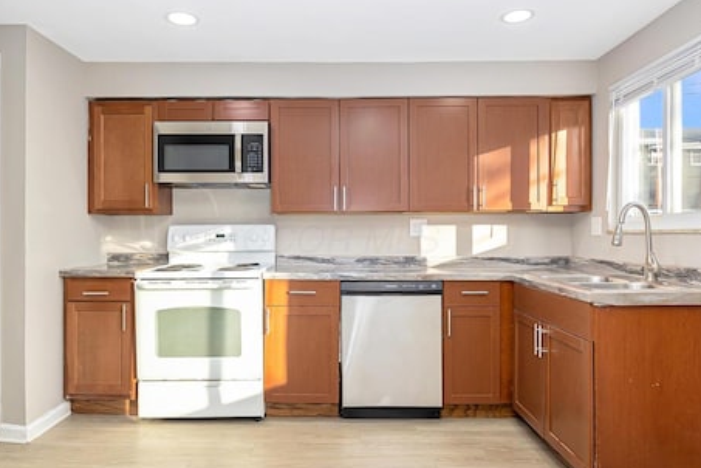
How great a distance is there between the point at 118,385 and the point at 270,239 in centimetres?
133

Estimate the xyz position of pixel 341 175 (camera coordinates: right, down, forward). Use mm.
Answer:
(-62, -380, 3670)

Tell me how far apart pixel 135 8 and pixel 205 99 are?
0.95m

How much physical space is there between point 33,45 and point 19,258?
1.16 m

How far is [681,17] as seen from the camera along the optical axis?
8.87 ft

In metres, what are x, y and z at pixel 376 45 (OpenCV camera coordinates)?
(0.15, -1.11, 3.32)

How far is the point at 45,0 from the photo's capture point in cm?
268

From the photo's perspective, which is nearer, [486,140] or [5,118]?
[5,118]

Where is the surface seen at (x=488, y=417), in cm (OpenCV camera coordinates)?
(84, 112, 342)

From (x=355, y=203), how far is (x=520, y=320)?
1256mm

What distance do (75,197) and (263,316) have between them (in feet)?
4.69

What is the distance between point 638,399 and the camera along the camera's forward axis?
2271mm

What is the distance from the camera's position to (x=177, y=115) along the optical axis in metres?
3.67

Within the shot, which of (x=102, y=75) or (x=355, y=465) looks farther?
(x=102, y=75)

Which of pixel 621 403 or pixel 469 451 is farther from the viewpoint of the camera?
pixel 469 451

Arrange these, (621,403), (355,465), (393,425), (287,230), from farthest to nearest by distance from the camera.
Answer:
1. (287,230)
2. (393,425)
3. (355,465)
4. (621,403)

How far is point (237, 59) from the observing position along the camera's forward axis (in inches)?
141

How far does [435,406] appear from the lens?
11.0 ft

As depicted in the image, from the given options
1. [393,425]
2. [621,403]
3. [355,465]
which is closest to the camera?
[621,403]

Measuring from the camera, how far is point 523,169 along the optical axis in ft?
12.0

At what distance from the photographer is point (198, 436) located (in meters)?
3.09

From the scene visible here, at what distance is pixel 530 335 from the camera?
307cm

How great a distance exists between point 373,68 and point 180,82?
4.16ft
